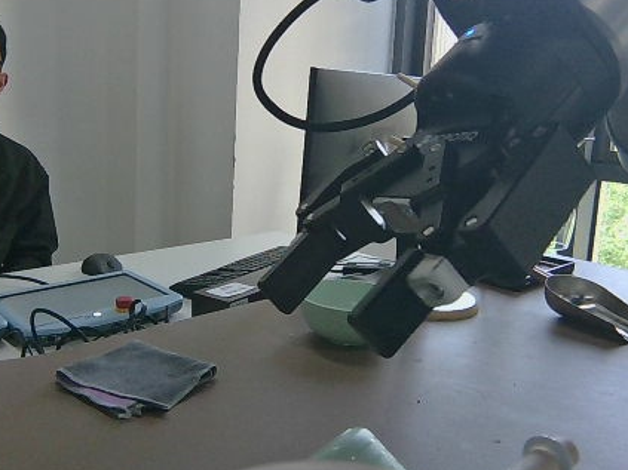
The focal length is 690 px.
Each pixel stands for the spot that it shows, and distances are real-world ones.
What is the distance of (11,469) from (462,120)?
45.4cm

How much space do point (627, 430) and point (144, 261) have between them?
3.692 ft

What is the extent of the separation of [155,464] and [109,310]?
0.631 m

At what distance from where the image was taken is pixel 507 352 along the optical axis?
87.1 centimetres

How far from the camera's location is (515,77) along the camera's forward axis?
0.978ft

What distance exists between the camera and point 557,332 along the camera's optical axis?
95.9 centimetres

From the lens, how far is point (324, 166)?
1.109m

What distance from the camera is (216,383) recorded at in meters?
0.729

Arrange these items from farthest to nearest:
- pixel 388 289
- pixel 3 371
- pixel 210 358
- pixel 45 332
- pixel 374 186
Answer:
pixel 45 332 > pixel 210 358 > pixel 3 371 > pixel 374 186 > pixel 388 289

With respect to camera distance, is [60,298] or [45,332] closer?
[45,332]

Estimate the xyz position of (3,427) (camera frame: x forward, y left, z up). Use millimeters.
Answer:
(606, 277, -173)

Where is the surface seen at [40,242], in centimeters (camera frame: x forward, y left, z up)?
(175.2, 70.9, -2.0)

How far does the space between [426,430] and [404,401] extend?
0.064 meters

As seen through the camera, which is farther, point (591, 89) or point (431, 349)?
point (431, 349)

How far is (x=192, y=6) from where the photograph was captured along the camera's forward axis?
2568mm

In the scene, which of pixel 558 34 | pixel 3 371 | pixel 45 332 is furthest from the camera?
pixel 45 332

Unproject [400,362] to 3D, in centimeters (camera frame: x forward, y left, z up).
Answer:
(81.7, -9.9, -14.8)

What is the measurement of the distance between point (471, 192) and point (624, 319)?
0.781 m

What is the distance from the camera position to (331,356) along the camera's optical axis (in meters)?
0.824

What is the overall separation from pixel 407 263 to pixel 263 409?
42.9cm

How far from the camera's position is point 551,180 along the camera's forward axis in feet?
0.906

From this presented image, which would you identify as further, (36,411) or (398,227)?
(36,411)

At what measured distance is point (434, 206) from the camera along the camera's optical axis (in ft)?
0.981
